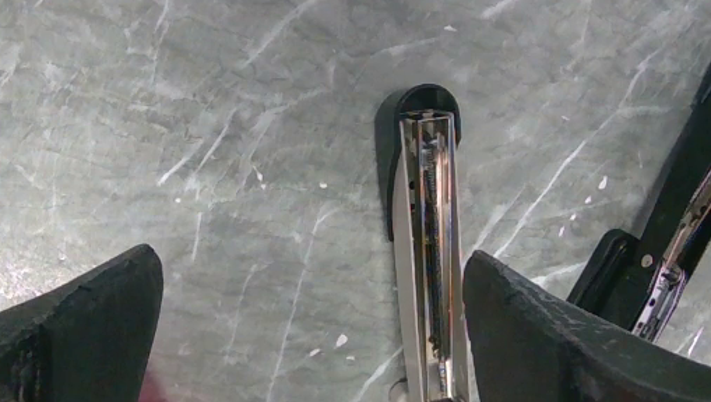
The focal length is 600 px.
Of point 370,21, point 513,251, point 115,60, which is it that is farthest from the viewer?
point 513,251

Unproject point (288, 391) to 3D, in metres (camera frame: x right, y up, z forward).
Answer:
(-0.030, -0.085, 0.270)

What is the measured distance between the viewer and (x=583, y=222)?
293mm

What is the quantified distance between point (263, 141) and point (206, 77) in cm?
3.3

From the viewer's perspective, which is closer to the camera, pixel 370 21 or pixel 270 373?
pixel 370 21

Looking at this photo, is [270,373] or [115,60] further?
[270,373]

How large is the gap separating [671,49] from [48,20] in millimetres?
269

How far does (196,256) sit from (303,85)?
0.267 feet

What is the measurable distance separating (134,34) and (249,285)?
109 mm

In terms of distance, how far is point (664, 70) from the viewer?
286 mm

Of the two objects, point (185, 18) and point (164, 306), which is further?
point (164, 306)

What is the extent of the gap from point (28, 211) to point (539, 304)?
19.4 cm

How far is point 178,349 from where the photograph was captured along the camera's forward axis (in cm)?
25.1

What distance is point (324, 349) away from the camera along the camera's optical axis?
0.27 metres

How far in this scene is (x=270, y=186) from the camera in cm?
24.5

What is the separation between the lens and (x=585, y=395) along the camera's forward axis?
0.08 metres

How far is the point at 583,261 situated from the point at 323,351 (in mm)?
134

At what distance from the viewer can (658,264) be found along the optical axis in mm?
276

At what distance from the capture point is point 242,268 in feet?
0.82

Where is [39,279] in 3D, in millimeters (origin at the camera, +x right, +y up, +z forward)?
(-122, -30, 228)

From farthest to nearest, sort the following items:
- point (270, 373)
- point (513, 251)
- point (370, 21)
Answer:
point (513, 251) → point (270, 373) → point (370, 21)

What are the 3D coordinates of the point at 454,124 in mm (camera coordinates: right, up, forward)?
(38, 29, 232)

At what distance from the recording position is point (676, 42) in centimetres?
28.4
